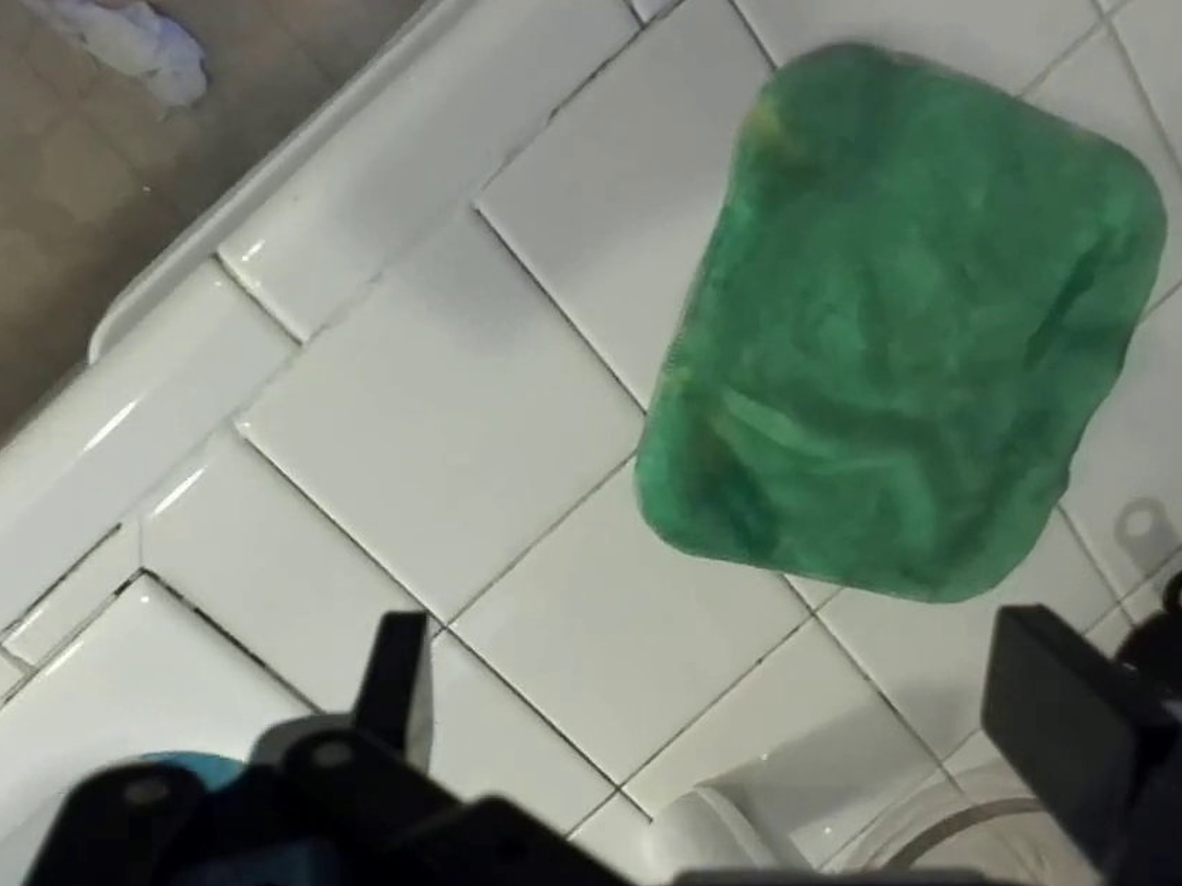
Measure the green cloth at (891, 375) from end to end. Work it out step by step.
Physical span ≈ 19.5 cm
Endpoints: (825, 579), (987, 85)
Span in the image = √((987 - 825)² + (579 - 85)²) = 520 px
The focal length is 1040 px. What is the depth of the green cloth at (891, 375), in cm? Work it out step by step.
Distance from the camera = focal length · physical span / span in the image = 1040 · 19.5 / 520 = 39.0 cm
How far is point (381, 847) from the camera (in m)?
0.096
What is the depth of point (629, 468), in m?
0.398
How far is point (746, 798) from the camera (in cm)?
46.0
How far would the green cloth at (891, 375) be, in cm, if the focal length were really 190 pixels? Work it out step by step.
Distance from the camera = focal length · physical span / span in the image = 190 · 19.5 / 520 = 7.1 cm
